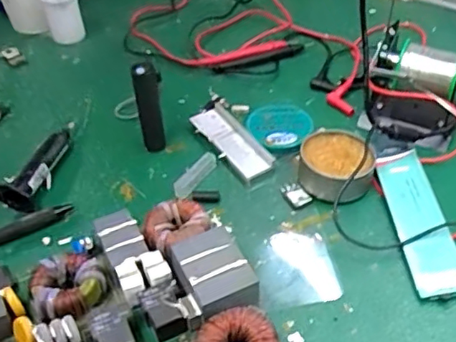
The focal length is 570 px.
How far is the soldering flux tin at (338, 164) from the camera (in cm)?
48.6
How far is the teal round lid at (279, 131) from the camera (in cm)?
53.5
